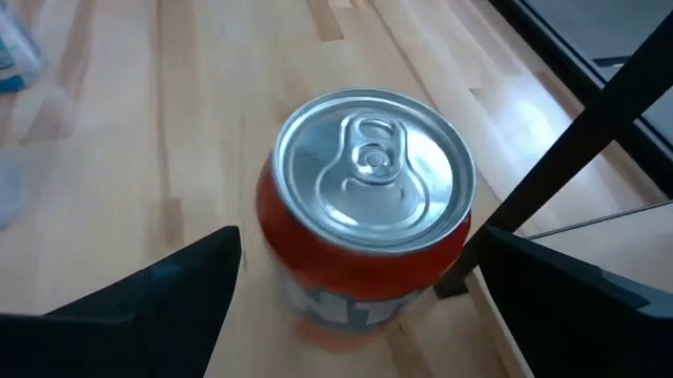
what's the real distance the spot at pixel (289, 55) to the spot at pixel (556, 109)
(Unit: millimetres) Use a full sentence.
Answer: The straight-line distance between the spot at pixel (289, 55) and the spot at pixel (556, 109) is 237 mm.
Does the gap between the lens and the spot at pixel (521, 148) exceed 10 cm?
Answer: Yes.
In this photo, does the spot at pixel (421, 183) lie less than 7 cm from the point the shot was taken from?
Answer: No.
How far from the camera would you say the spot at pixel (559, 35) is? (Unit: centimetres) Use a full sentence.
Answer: The spot at pixel (559, 35) appears at a camera distance of 32.8 cm.
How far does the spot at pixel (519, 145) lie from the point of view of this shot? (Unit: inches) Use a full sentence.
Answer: The distance from the camera to the spot at pixel (519, 145) is 10.4 in.
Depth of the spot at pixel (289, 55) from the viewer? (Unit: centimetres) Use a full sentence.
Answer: The distance between the lens and the spot at pixel (289, 55) is 30.3 cm.
